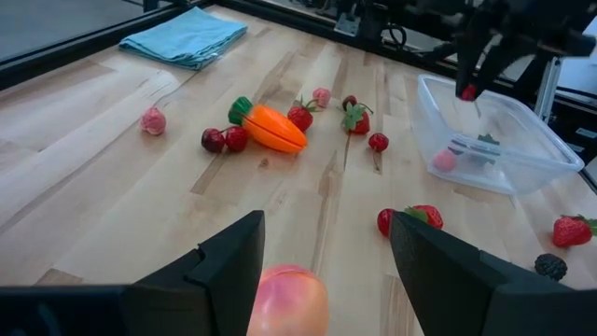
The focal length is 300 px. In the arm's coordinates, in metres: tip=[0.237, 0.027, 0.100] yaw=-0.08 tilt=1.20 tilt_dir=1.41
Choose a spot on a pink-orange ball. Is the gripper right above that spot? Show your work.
Pink-orange ball: at (287, 298)
Going straight down, the gripper lands at: (280, 331)
Offset right in the picture ≈ 0.002 m
Offset up in the picture ≈ 0.017 m
Picture right, in the arm's axes = (cos(yaw), sin(yaw)) = (cos(-0.08), sin(-0.08)) = (0.997, -0.080)
Picture up, in the arm's axes = (-sin(yaw), cos(yaw)) = (0.080, 0.997)
Move = offset right × picture right + offset up × picture up = 0.002 × (0.997, -0.080) + 0.017 × (0.080, 0.997) = (0.003, 0.017) m
Target = tip + move = (0.237, 0.027) + (0.003, 0.017) = (0.240, 0.044) m
Length of the move = √(0.003² + 0.017²) = 0.017 m
Lined up (within 0.02 m)? 0.017 < 0.02, so yes
